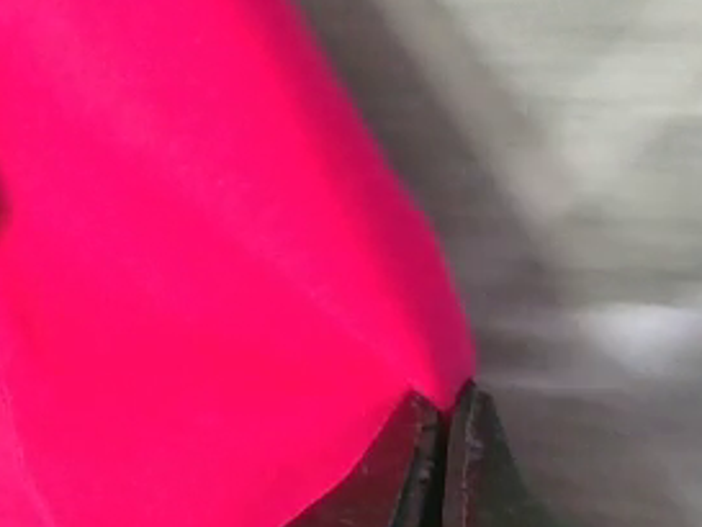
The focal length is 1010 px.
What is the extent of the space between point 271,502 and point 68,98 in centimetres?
7.7

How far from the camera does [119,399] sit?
192 millimetres

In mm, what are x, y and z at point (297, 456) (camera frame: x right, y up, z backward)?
(-9, -34, -178)

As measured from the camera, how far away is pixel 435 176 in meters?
0.16

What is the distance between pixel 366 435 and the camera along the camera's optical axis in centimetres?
16.9

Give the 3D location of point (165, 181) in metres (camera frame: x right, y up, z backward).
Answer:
(-0.029, 0.013, -0.164)

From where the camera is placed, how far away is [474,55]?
0.481 feet

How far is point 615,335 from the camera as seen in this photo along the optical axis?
15.3cm

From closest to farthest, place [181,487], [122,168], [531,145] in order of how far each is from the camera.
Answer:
[531,145] < [122,168] < [181,487]

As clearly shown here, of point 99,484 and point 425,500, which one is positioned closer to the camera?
point 425,500

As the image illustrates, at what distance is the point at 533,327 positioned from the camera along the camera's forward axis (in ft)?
0.52

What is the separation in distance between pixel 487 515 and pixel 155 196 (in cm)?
9.2

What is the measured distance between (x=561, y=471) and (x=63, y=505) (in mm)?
99

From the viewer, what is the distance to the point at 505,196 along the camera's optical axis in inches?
6.00

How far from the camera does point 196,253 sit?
16.9cm

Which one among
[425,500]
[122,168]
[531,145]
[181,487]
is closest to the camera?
[425,500]

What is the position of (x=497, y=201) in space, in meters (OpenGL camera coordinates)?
(0.022, 0.009, -0.153)

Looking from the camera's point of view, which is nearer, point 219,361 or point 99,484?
point 219,361

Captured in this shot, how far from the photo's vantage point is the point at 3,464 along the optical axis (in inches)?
8.39

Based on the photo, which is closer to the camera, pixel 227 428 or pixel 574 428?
pixel 574 428

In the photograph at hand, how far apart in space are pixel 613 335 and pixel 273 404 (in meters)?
0.06

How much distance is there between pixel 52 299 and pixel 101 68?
49 millimetres

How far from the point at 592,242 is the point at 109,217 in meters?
0.08
